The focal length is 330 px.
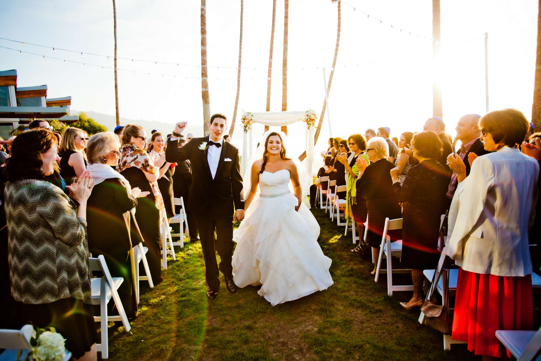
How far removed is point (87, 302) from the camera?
2.49 m

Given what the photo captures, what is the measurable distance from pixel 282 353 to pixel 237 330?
0.62m

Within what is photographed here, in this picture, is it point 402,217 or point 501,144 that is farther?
point 402,217

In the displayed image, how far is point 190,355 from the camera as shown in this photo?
121 inches

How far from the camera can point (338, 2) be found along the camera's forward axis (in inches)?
557

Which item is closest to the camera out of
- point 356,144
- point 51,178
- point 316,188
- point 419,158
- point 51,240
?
point 51,240

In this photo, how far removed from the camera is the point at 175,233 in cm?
777

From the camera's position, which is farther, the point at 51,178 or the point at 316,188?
the point at 316,188

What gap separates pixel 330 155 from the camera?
30.9 feet

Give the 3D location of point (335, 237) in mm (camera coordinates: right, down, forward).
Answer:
(1392, 1214, 6953)

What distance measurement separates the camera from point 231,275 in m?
4.47

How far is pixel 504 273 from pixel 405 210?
4.42 feet

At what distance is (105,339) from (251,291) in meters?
1.91

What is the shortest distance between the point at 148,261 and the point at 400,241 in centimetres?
359

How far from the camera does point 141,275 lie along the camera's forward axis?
4.96 m

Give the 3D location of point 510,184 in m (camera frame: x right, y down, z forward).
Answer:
(1.65, 0.03, 2.25)

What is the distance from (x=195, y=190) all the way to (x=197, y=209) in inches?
9.4

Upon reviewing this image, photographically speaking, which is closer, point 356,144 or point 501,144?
point 501,144

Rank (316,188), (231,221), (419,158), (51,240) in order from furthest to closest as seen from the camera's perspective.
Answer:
1. (316,188)
2. (231,221)
3. (419,158)
4. (51,240)

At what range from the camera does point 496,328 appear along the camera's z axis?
238cm

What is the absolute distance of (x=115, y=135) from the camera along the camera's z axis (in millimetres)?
3469

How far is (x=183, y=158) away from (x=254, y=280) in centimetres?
192

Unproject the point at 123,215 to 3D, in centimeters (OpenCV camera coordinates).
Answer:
(-155, 37, 344)
